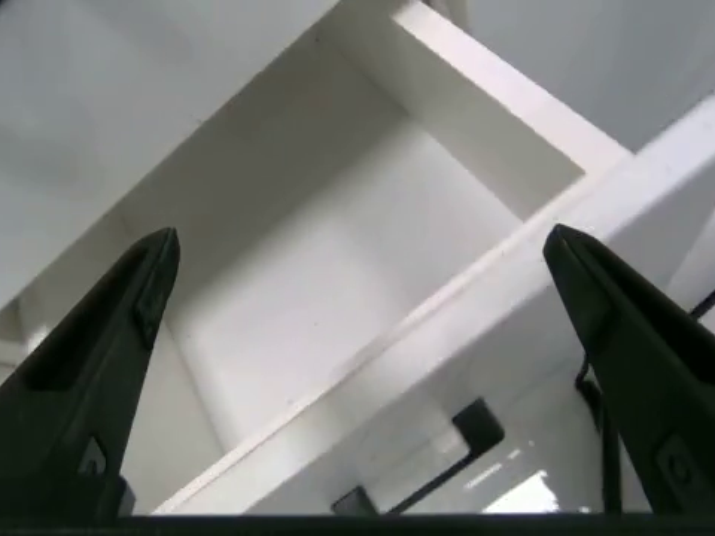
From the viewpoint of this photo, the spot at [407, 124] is 0.425 m away.
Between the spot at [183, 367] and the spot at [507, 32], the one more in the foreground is the spot at [507, 32].
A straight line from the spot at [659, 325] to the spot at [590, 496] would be 0.578 m long.
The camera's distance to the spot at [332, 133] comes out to 0.450 m.
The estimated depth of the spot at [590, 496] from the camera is 0.571 m.
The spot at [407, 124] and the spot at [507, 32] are 0.126 m apart.
